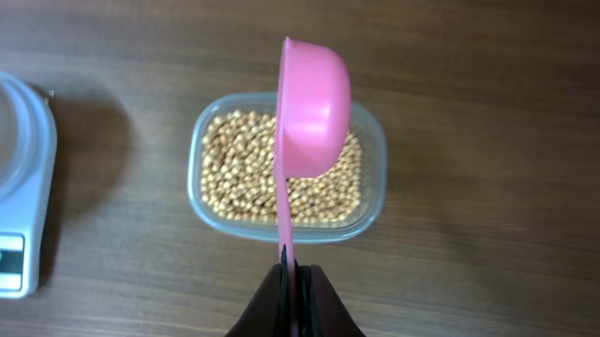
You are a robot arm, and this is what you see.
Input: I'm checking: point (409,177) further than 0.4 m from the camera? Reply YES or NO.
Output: NO.
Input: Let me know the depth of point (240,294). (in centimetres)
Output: ~30.2 cm.
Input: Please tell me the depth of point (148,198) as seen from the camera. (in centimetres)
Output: ~31.3 cm.
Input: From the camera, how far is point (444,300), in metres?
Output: ~0.303 m.
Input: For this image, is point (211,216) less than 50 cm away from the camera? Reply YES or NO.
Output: YES.
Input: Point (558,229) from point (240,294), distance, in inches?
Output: ~13.1 in.
